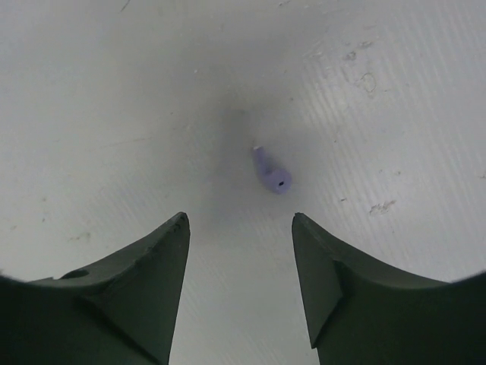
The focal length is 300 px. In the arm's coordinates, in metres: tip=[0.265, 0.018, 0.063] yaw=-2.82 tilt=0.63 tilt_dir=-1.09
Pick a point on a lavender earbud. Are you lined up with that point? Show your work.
Lavender earbud: at (277, 180)
Spot straight below the gripper: (250, 193)
Offset right in the image ≈ 0.018 m
Offset up in the image ≈ 0.010 m
Image right, in the arm's axes = (cos(yaw), sin(yaw)) = (cos(-2.82), sin(-2.82)) = (-0.949, -0.316)
Image up, in the arm's axes = (-sin(yaw), cos(yaw)) = (0.316, -0.949)
Move = offset right × image right + offset up × image up = 0.018 × (-0.949, -0.316) + 0.010 × (0.316, -0.949) = (-0.014, -0.015) m
Goal = tip + move = (0.265, 0.018) + (-0.014, -0.015) = (0.251, 0.003) m
Length of the move = √((-0.014)² + (-0.015)²) = 0.021 m
Lined up (within 0.02 m)? 0.021 ≥ 0.02, so no
